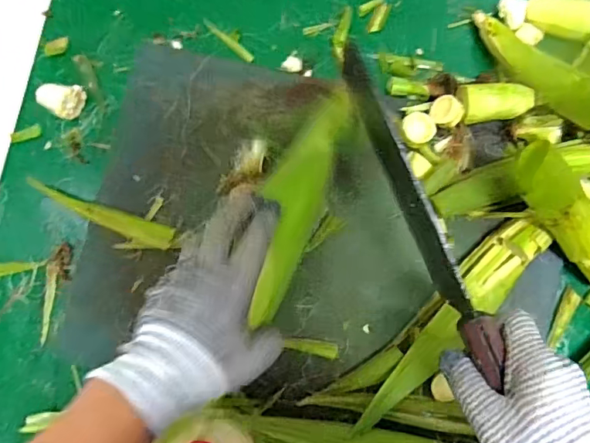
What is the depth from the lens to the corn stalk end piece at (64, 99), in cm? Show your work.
Edges: (35, 98), (87, 98)
True size across the view ≈ 5.0 cm
Size in pixels = 87 - 35 = 52 px
Focal length ≈ 480 px
Distance from the camera = focal length * true size / size in pixels = 480 * 5.0 / 52 = 46.2 cm
